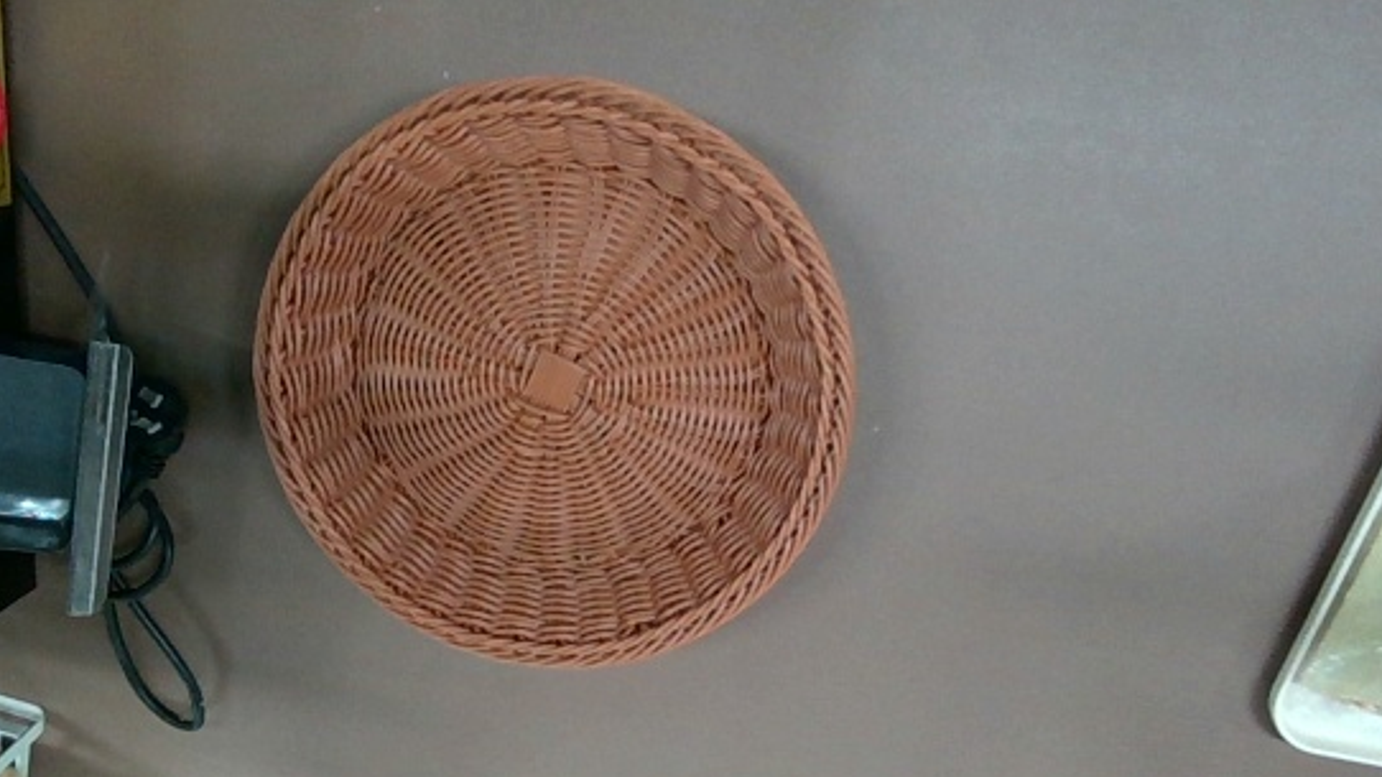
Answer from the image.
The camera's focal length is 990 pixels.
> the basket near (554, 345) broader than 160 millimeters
Yes.
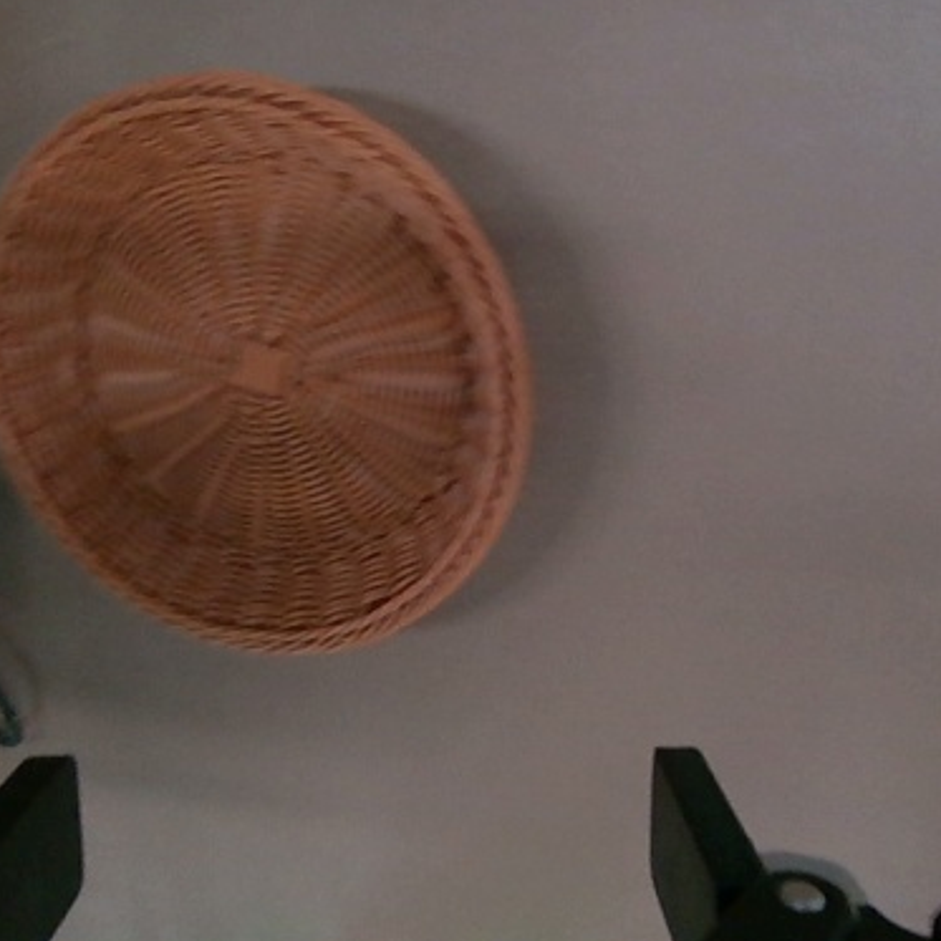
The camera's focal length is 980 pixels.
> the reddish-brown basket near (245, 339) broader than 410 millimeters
No.
